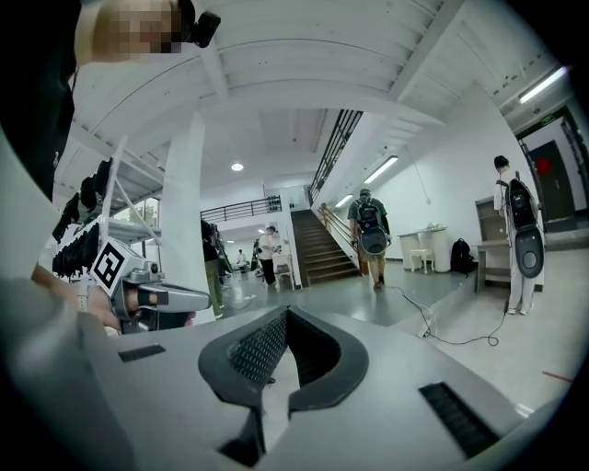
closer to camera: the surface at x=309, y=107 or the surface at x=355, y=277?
the surface at x=309, y=107
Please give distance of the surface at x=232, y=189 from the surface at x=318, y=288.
approximately 576 centimeters
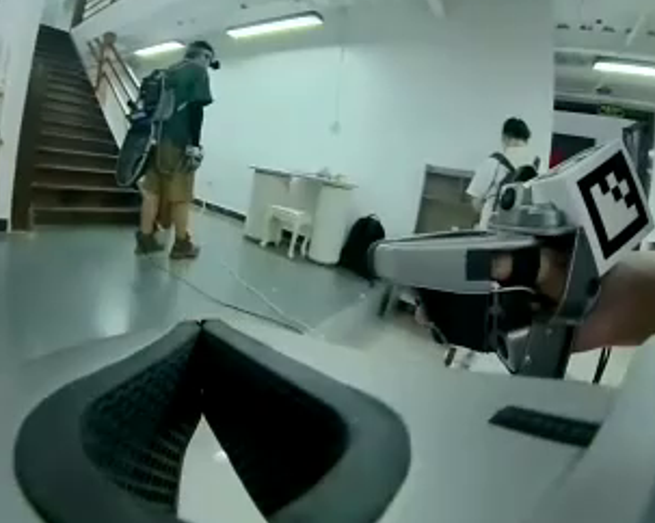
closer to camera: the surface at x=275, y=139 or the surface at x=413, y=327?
the surface at x=413, y=327
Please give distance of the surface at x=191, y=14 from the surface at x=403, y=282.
approximately 407 centimeters
